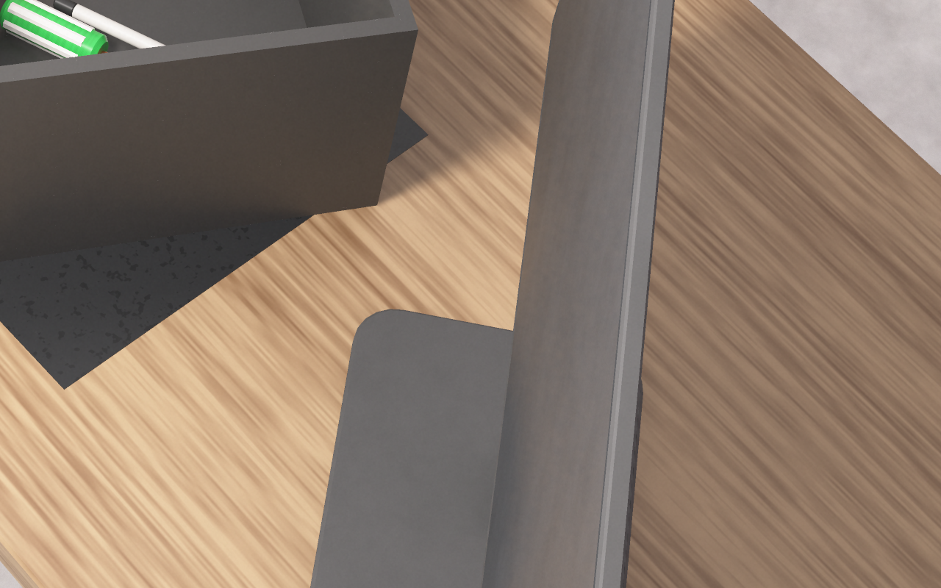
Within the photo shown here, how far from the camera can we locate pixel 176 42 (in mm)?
1360

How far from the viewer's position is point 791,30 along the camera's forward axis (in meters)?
2.462

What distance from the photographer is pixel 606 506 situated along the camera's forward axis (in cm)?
75.7

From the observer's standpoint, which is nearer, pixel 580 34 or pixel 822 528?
pixel 580 34

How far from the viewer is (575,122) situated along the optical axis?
1076mm

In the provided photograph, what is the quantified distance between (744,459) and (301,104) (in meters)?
0.326

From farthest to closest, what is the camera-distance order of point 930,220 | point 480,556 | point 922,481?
point 930,220 > point 922,481 > point 480,556

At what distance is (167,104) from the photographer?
1176mm

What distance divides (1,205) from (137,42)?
177mm

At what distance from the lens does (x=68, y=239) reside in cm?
126.2

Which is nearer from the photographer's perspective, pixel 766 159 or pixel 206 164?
pixel 206 164

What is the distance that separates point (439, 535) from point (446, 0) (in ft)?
1.253

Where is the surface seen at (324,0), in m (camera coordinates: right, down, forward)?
(-0.087, -0.176, 1.327)

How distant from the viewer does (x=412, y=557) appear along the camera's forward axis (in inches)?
47.15

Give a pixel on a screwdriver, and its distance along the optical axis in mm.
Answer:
(51, 29), 1320 mm

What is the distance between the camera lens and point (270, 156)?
1.247 m

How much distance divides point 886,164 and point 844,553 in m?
0.280

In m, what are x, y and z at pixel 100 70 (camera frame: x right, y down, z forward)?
(-0.190, -0.115, 1.134)
